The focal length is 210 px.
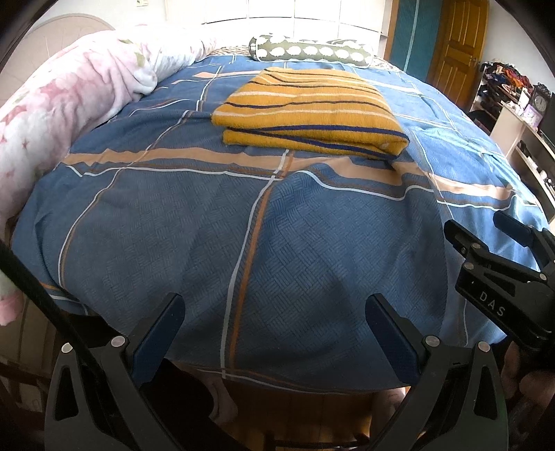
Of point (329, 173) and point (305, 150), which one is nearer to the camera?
point (329, 173)

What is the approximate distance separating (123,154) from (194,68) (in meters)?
0.509

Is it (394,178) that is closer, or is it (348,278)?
(348,278)

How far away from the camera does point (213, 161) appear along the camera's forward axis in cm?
19.3

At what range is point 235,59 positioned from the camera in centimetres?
54.7

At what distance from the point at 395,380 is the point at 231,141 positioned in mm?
267

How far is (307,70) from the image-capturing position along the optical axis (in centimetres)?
27.1

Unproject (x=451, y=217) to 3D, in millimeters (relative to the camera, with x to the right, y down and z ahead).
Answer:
(179, -15, 163)

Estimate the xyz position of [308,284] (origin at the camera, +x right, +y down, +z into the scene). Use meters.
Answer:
(0.020, 0.033, 0.128)

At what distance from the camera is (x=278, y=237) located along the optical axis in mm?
139

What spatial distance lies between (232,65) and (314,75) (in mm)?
394

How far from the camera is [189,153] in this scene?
0.671ft

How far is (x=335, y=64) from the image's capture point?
18.91 inches

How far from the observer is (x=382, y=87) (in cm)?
39.5

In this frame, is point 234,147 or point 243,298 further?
point 234,147

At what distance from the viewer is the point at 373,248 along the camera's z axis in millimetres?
143

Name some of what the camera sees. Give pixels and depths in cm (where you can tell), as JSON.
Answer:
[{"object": "pink floral quilt", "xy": [69, 101]}, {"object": "dotted bolster pillow", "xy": [312, 52], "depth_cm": 48.4}, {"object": "folded yellow striped garment", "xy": [305, 111], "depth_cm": 18.7}, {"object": "bed", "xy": [243, 243], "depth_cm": 13.4}]

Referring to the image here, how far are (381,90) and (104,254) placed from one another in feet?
1.937
